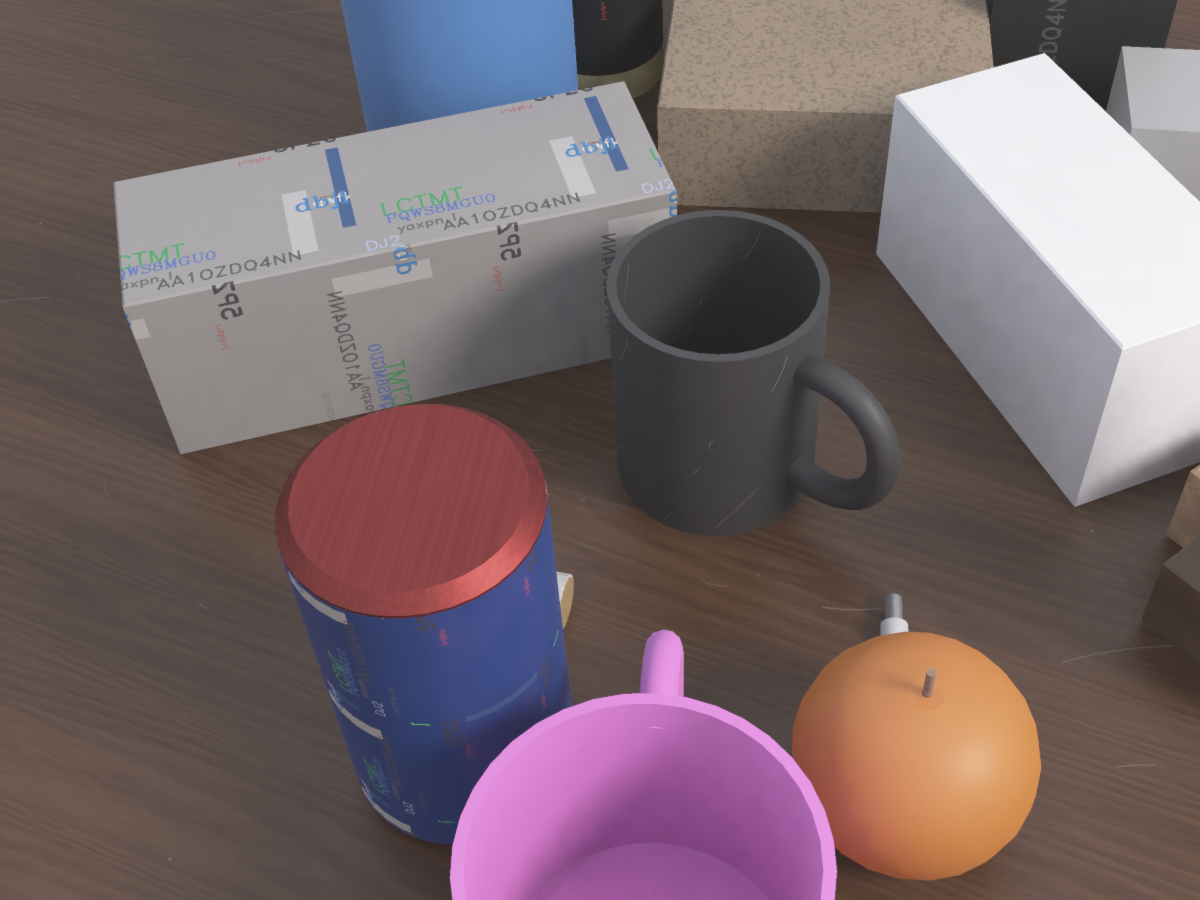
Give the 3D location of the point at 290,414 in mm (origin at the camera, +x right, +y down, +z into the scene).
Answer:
(-111, -13, 534)

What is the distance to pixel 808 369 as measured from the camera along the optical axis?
1.472 feet

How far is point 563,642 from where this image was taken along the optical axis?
40.5 cm

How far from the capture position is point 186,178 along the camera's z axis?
52.2 cm

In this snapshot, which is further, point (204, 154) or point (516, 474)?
point (204, 154)

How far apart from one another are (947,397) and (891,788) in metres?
0.196

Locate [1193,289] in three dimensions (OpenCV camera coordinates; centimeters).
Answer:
(18.2, -4.9, 45.8)

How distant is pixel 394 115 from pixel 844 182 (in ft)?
0.585

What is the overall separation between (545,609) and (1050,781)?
167 millimetres

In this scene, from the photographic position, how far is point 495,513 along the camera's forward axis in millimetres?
354

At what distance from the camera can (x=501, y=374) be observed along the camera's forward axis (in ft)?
1.795

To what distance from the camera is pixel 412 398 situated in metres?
0.544

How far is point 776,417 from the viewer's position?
462 mm

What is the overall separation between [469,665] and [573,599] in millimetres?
127

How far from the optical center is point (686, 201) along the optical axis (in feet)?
2.001

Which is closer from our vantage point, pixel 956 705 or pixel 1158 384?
pixel 956 705

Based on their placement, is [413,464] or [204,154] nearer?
[413,464]
